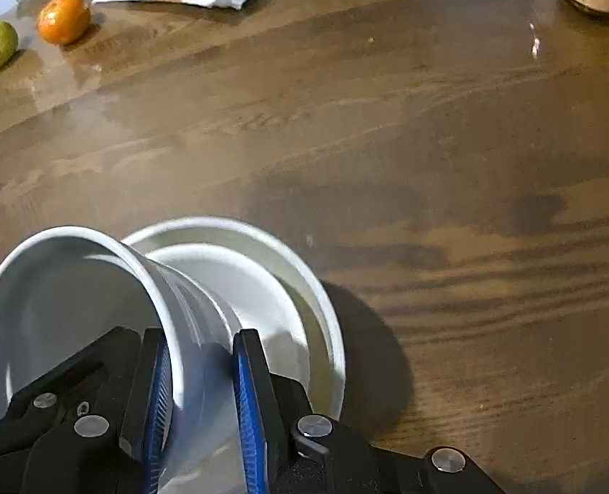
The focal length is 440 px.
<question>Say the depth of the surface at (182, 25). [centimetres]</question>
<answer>36.5 cm.</answer>
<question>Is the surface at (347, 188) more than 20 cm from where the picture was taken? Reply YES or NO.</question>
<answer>YES.</answer>
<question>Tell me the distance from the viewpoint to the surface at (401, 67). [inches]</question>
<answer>11.2 in.</answer>
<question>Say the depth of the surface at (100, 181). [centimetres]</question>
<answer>30.4 cm.</answer>
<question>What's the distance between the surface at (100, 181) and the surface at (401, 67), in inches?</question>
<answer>9.3 in.</answer>
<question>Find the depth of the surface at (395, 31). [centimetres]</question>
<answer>30.0 cm.</answer>
